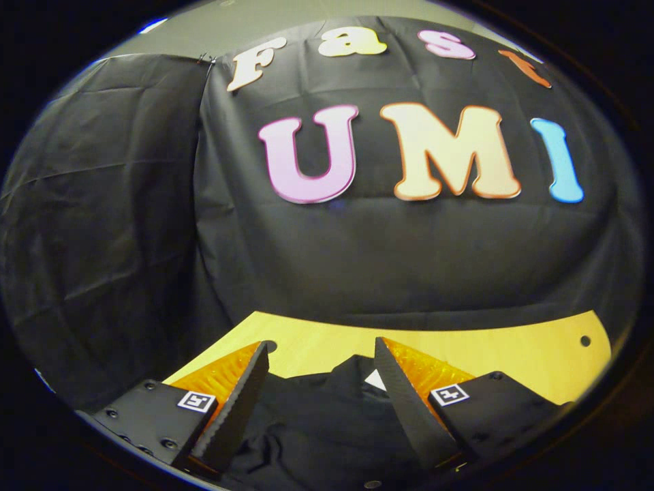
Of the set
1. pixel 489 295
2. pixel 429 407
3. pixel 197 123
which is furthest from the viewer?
pixel 197 123

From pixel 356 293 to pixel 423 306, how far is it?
192 millimetres

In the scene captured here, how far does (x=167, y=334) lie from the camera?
1.925 ft

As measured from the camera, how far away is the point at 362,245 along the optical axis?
572 mm

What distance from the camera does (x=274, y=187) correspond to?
0.628 metres

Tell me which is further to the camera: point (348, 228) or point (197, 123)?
point (197, 123)

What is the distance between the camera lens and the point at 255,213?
26.36 inches

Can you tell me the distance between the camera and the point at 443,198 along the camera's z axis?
483 mm

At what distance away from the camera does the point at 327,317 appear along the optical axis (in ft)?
2.136

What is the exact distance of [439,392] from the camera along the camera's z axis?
0.065 meters

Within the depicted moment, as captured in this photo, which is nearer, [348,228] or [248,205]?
[348,228]

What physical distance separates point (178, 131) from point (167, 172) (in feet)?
0.654

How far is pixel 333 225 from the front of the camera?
587mm

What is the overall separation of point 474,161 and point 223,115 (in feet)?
2.692

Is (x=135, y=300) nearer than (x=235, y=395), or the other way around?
(x=235, y=395)

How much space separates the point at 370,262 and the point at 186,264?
25.55 inches

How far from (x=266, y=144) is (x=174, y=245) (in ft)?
1.634

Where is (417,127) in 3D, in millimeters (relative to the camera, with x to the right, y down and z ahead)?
(231, -345, 469)

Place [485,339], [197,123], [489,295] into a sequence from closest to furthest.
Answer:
[485,339] < [489,295] < [197,123]

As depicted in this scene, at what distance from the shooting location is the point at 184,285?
701 mm

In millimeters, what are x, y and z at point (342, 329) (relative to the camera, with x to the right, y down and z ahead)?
(38, 221, 495)

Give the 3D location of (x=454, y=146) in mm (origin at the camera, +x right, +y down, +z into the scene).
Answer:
(318, -287, 448)

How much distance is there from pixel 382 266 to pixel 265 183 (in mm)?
433
